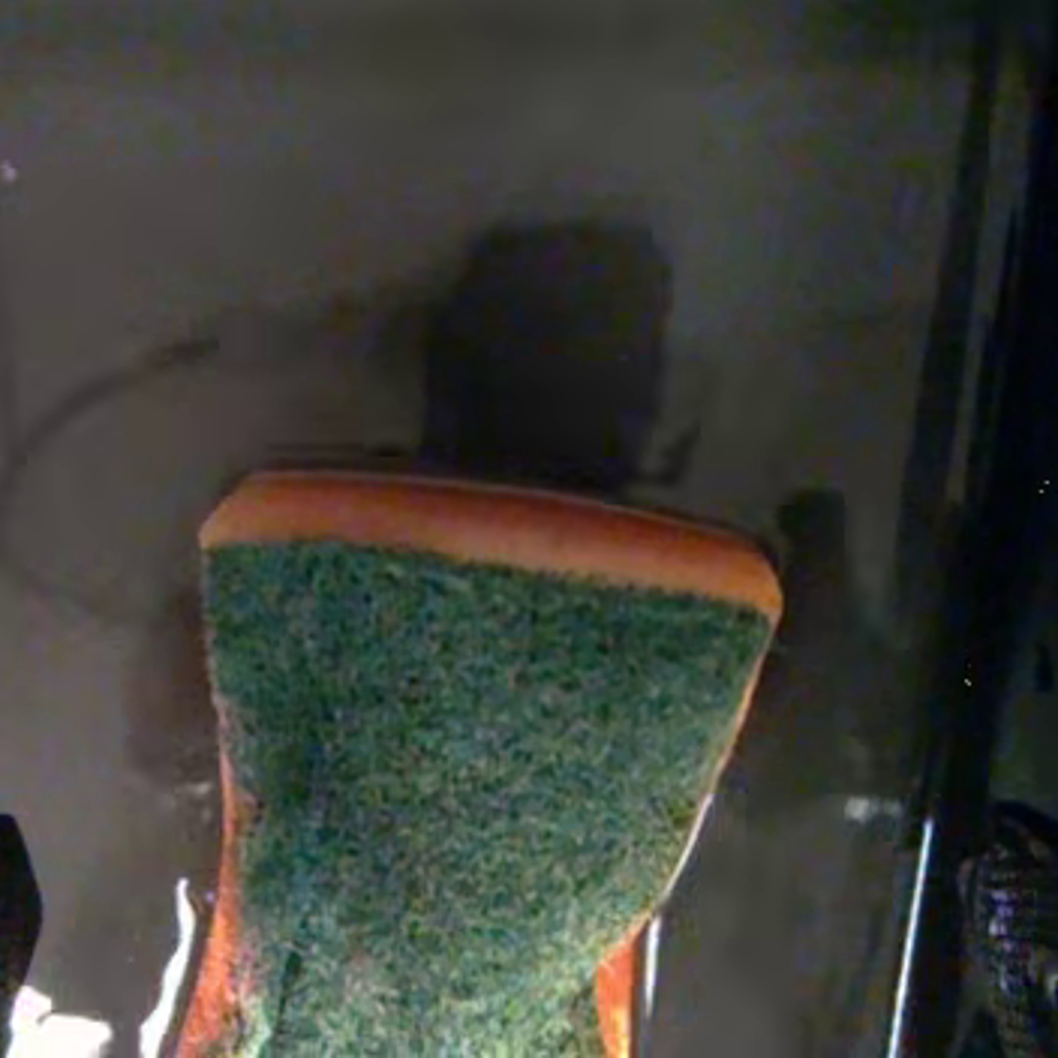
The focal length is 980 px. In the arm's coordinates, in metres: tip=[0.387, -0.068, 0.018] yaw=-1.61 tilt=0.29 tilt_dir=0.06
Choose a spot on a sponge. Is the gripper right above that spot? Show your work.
Sponge: at (485, 641)
Where the gripper would land: (500, 863)
Offset right in the image: about -0.001 m
Offset up in the image: about 0.024 m
Image right, in the arm's axes = (cos(yaw), sin(yaw)) = (cos(-1.61), sin(-1.61)) = (-0.039, -0.999)
Image up, in the arm's axes = (-sin(yaw), cos(yaw)) = (0.999, -0.039)
Move = offset right * image right + offset up * image up = -0.001 * (-0.039, -0.999) + 0.024 * (0.999, -0.039) = (0.024, 0.000) m
New position = tip + move = (0.387, -0.068) + (0.024, 0.000) = (0.411, -0.068) m
Distance to move = sqrt(0.024^2 + 0.000^2) = 0.024 m
Lined up (within 0.02 m)? 0.024 >= 0.02, so no
